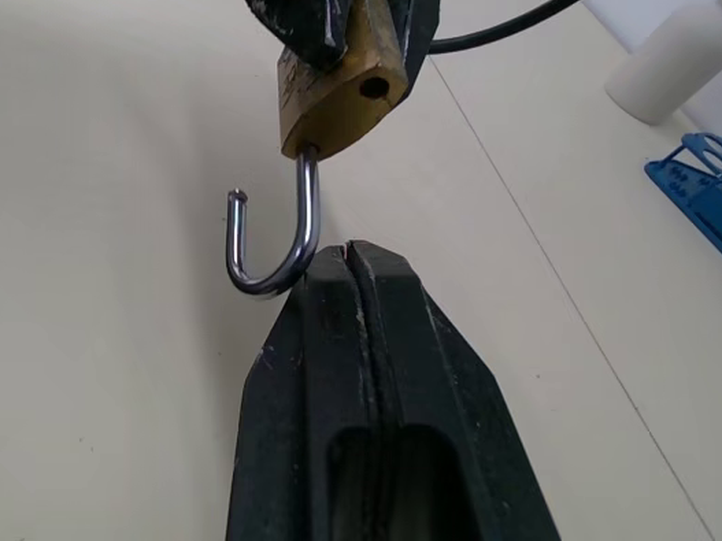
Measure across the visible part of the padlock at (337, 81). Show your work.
True size ≈ 2.8 cm
Opposite edges: (279, 140), (394, 24)
Size in pixels = sqrt((394 - 279)^2 + (140 - 24)^2) = 163 px
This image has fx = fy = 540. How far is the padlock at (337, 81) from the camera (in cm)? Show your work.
Distance = focal length * true size / size in pixels = 540 * 2.8 / 163 = 9.3 cm
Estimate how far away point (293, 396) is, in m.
0.064
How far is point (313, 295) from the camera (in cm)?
7.4
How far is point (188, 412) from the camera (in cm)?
20.9
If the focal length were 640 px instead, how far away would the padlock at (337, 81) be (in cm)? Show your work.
Distance = focal length * true size / size in pixels = 640 * 2.8 / 163 = 11.0 cm
